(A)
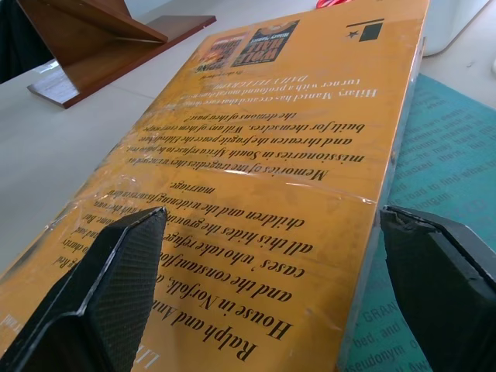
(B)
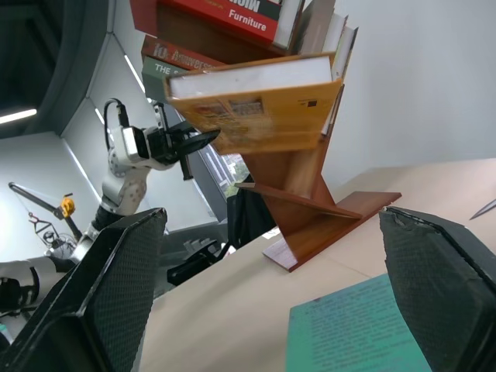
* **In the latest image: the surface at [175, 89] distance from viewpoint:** 32.6 centimetres.
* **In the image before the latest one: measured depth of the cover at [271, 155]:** 13.8 centimetres.
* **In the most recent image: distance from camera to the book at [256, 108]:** 35.6 centimetres.
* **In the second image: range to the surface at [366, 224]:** 55.8 centimetres.
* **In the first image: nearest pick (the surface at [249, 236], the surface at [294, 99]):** The surface at [249, 236].
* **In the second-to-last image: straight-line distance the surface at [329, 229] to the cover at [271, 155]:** 4.8 centimetres.
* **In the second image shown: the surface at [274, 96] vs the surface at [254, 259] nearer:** The surface at [274, 96].
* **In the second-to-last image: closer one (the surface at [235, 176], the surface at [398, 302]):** The surface at [398, 302].
